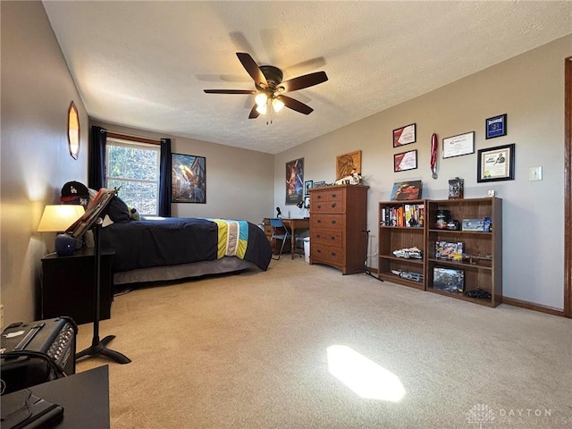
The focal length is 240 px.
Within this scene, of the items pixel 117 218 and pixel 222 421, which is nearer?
pixel 222 421

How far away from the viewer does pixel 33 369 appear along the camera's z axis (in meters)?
0.70

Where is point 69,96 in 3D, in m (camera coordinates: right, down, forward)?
(-2.34, -1.28, 2.62)

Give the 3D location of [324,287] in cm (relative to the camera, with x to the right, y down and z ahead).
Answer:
(46, 86, 286)

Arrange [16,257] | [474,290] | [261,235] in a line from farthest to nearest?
[261,235] > [474,290] > [16,257]

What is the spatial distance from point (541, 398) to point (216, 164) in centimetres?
544

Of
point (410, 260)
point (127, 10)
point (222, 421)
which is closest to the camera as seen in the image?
point (222, 421)

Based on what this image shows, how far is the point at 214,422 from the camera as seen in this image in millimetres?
1015

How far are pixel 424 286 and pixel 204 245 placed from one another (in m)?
2.65

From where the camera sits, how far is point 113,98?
329cm

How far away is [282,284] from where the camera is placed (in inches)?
115

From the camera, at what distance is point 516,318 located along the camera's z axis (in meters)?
2.03

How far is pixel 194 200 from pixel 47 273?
3445 millimetres

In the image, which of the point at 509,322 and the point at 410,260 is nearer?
the point at 509,322

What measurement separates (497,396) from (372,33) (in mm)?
2569

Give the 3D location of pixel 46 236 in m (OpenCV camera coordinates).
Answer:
(-2.04, 0.19, 2.06)

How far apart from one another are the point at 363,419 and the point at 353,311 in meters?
1.16

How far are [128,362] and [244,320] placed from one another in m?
0.80

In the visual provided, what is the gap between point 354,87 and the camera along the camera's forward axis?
2.91m

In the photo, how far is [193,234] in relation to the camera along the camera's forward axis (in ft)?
9.81

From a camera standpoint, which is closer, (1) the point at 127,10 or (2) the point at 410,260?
(1) the point at 127,10

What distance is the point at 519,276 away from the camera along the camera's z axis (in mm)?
2322

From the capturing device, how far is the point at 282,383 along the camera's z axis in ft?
4.09
